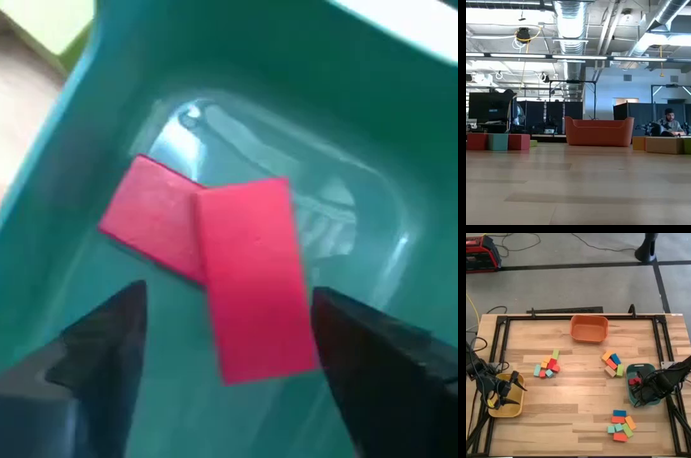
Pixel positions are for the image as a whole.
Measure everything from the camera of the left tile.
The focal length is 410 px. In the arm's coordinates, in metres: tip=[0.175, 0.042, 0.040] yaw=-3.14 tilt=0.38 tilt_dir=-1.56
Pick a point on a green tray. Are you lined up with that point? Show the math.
Green tray: pixel (442, 191)
Going straight down, the gripper lands at: (227, 293)
Offset right in the picture ≈ 0.082 m
Offset up in the picture ≈ 0.035 m
Picture right, in the arm's axes = (cos(yaw), sin(yaw)) = (cos(-3.14), sin(-3.14)) = (-1.000, -0.002)
Picture up, in the arm's axes = (-sin(yaw), cos(yaw)) = (0.002, -1.000)
Move = offset right × picture right + offset up × picture up = 0.082 × (-1.000, -0.002) + 0.035 × (0.002, -1.000) = (-0.082, -0.035) m
New position = tip + move = (0.175, 0.042) + (-0.082, -0.035) = (0.093, 0.007) m
Distance to move = √((-0.082)² + (-0.035)²) = 0.089 m
Lined up (within 0.02 m)? 0.089 ≥ 0.02, so no
